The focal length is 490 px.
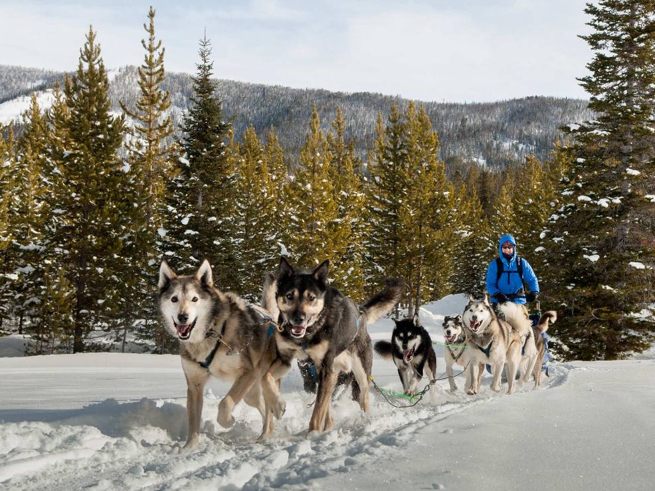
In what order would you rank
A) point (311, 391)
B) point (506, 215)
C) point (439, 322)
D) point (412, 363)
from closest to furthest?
point (311, 391) < point (412, 363) < point (439, 322) < point (506, 215)

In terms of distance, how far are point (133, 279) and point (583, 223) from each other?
1854 centimetres

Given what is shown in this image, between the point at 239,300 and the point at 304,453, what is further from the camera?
the point at 239,300

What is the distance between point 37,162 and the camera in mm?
26990

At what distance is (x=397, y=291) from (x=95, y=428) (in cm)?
405

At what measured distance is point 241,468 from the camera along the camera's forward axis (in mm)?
3170

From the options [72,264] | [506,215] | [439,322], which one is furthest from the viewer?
[506,215]

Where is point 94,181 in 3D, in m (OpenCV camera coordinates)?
(-10.54, -2.89, 22.15)

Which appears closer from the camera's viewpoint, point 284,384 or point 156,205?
point 284,384

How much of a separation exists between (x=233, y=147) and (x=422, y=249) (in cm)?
2776

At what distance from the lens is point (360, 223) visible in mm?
39533

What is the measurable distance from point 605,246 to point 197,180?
16.5 m

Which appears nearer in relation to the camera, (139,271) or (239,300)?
(239,300)

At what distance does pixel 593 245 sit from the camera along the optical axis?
1690 centimetres

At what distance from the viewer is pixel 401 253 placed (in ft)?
102

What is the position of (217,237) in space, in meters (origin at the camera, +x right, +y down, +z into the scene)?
(-5.00, -0.35, 22.36)

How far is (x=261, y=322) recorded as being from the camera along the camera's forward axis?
535 cm

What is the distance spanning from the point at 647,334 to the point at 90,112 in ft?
79.5

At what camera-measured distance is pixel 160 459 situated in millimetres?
3775

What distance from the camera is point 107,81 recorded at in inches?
934

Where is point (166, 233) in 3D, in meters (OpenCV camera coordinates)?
(-7.25, -0.56, 22.06)

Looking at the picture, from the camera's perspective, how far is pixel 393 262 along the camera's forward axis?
31612mm

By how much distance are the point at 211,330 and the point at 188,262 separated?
17.9m
